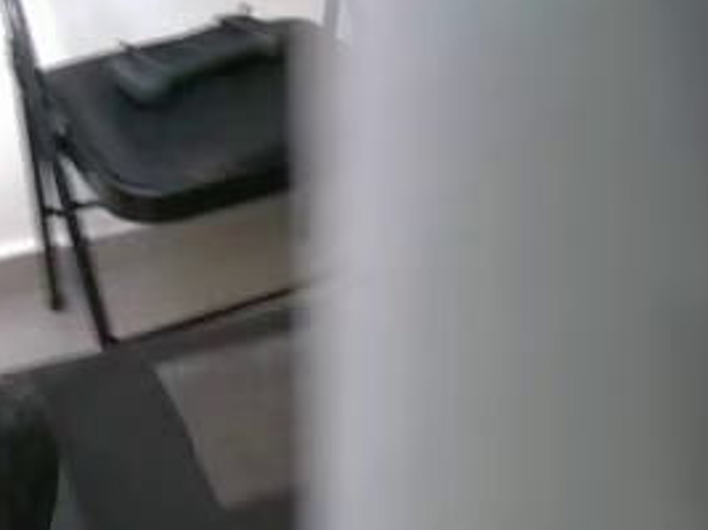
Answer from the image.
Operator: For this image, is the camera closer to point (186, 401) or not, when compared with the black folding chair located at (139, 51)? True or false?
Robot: True
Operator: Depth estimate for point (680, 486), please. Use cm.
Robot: 7.7 cm, roughly.
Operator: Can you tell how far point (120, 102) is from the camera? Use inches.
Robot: Somewhere near 39.4 in.
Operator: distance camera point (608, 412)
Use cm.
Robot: Approximately 7.7 cm.
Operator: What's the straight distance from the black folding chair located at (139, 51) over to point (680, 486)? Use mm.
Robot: Just about 1045 mm.
